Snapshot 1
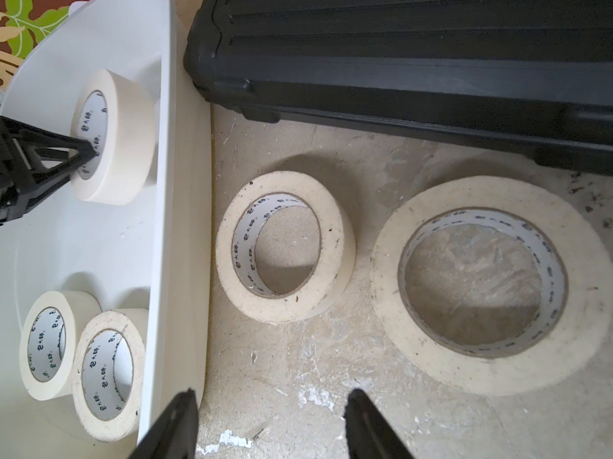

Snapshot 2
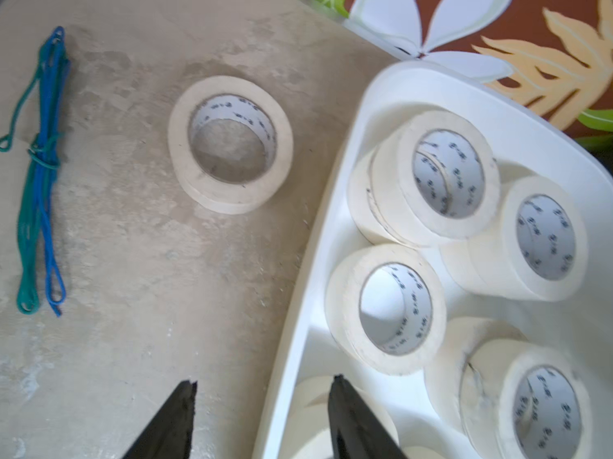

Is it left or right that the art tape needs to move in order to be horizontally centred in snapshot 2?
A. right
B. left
B. left
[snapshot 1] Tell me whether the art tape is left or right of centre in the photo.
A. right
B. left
B. left
